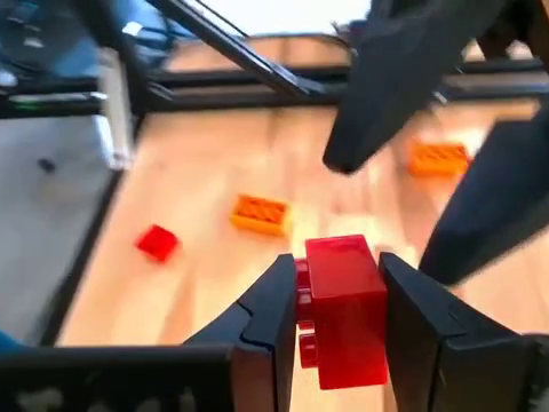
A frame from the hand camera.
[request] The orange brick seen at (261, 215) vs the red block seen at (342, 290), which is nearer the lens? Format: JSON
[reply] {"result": "red block"}
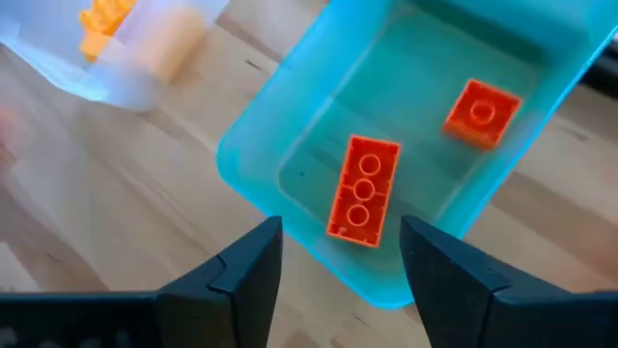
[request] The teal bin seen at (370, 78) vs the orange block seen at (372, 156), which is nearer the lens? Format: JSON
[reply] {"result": "orange block"}
